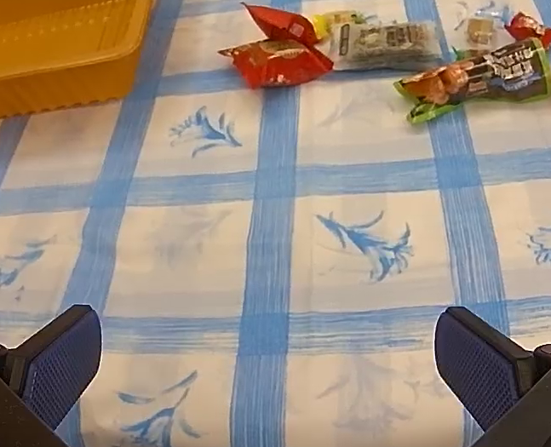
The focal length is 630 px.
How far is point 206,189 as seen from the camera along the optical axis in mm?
429

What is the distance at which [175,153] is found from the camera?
0.454m

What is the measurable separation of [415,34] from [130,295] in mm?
283

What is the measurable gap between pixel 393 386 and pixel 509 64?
0.244 meters

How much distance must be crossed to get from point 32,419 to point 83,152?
42.1 centimetres

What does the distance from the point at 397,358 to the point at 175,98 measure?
0.276 metres

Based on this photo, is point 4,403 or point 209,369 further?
point 209,369

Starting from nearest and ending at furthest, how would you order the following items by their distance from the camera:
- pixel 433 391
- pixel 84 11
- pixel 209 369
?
1. pixel 433 391
2. pixel 209 369
3. pixel 84 11

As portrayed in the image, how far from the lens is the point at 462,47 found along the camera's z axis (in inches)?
18.70

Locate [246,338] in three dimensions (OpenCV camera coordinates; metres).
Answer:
(-0.016, 0.065, 0.355)

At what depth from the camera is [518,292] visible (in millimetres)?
342

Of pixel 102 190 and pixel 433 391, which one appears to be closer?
pixel 433 391

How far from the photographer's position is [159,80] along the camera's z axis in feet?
1.671

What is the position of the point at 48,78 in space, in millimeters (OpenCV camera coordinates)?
(-178, -111, 469)

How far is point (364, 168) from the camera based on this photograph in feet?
1.370

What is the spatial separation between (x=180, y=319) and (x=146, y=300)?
0.090 ft

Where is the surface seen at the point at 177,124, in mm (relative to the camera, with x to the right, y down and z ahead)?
(-74, -74, 473)

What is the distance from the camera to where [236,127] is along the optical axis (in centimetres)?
46.1

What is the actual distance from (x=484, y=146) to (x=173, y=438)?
10.64 inches

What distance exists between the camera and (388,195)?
401mm

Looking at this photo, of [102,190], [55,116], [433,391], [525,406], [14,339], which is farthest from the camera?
[55,116]

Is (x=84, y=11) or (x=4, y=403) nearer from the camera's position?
(x=4, y=403)

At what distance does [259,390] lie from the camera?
1.097 feet
